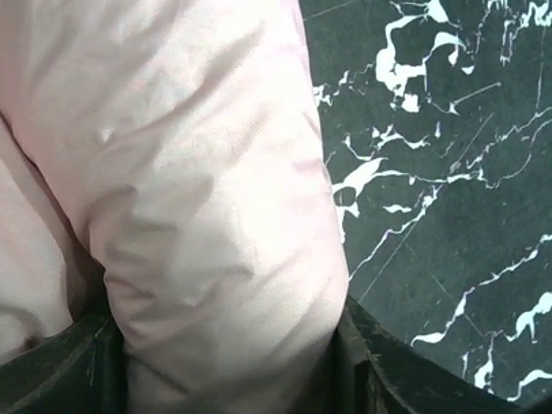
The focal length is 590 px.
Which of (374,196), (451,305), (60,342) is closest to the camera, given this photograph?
(60,342)

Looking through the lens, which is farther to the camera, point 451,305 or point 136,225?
point 451,305

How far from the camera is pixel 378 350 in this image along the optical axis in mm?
99

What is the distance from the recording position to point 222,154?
108 mm

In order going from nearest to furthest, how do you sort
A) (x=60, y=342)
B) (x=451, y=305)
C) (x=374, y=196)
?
(x=60, y=342) < (x=374, y=196) < (x=451, y=305)

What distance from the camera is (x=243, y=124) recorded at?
11.1cm

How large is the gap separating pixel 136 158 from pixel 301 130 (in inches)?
1.34

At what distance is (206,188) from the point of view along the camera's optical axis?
0.107 m

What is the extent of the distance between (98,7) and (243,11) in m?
0.026

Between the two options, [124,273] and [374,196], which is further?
[374,196]

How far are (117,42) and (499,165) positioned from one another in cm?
16.8

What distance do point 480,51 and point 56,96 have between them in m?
0.165

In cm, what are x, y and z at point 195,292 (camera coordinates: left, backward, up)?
(1.5, -10.7, -1.6)

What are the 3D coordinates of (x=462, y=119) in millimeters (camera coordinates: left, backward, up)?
(-67, -215, 31)

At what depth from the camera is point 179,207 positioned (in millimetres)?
105

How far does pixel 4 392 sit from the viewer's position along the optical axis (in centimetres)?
8.0

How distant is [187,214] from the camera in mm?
106

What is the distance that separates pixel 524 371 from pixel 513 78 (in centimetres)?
11.8

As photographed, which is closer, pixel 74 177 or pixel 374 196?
pixel 74 177

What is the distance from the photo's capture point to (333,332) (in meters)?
0.117

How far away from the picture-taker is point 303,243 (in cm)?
11.7

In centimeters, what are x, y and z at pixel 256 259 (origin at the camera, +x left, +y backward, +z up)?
(0.4, -10.9, -1.0)
